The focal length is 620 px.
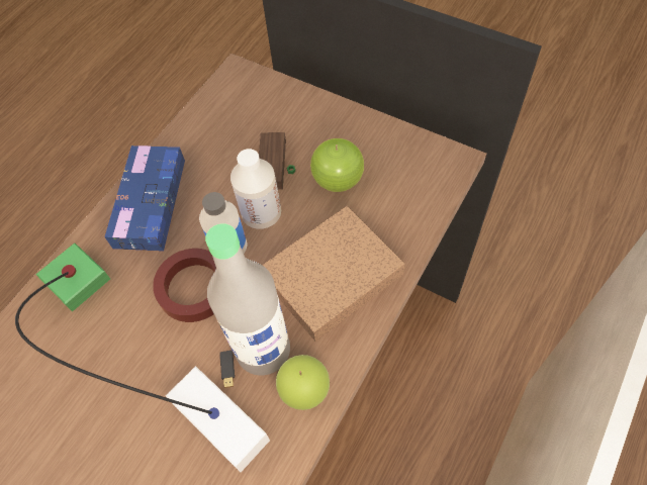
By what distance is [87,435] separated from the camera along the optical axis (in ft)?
2.629

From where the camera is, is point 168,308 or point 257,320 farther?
point 168,308

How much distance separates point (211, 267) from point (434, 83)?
536mm

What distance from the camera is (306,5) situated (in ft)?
3.724

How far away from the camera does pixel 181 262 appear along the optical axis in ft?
2.964

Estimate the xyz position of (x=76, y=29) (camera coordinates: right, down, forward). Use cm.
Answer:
(-97.0, -83.5, 242.1)

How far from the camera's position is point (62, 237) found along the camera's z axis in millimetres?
1934

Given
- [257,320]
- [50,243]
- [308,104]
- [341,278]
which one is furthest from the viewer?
[50,243]

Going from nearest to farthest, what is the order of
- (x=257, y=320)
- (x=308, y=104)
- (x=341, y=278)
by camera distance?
(x=257, y=320)
(x=341, y=278)
(x=308, y=104)

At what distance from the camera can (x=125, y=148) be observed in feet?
6.909

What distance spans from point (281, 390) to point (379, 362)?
94.6cm

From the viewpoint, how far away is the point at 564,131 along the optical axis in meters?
2.051

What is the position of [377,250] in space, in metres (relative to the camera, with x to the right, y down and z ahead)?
(0.077, 0.011, 0.879)

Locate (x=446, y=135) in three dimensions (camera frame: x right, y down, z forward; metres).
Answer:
(0.243, -0.211, 1.219)

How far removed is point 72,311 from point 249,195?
1.007 ft

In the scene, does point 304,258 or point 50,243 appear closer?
point 304,258

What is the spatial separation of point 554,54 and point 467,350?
1203 millimetres

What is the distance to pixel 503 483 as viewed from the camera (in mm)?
1201

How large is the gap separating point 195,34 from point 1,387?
1.830m

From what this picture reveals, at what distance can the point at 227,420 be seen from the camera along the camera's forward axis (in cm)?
76.1

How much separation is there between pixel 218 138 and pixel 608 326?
2.227 ft

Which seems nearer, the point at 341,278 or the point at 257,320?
the point at 257,320

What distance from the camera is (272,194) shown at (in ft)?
2.933
